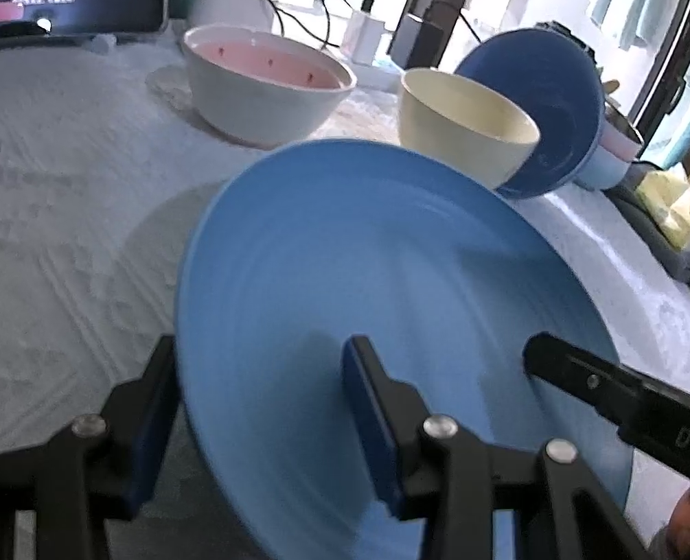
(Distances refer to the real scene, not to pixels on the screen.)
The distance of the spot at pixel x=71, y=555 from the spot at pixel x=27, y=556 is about 7.1 cm.
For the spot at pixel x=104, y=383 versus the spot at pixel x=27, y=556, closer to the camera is the spot at pixel x=27, y=556.
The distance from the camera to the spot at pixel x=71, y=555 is 4.3 cm.
